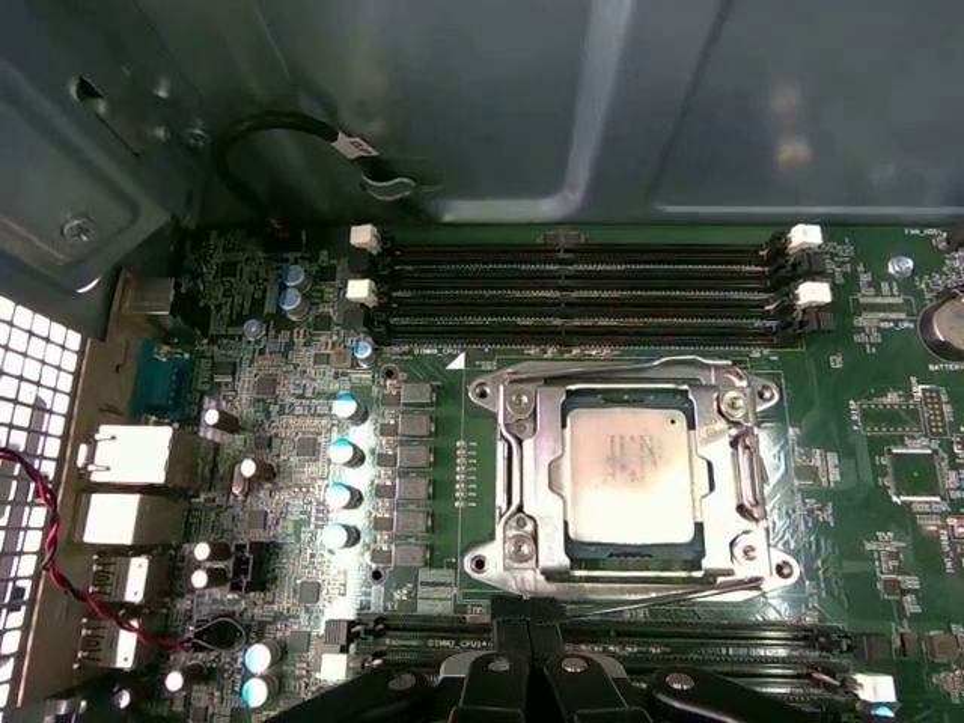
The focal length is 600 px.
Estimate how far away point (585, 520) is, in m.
0.18
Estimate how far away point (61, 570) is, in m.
0.17
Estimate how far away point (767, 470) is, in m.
0.19
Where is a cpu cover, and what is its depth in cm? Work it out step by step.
Location: (520, 499)
Edges: (624, 362), (632, 602)
Apparent span = sqrt((632 - 624)^2 + (602 - 362)^2) = 240 px
Real span: about 7.6 cm
Depth = focal length * real span / apparent span = 600 * 7.6 / 240 = 19.0 cm
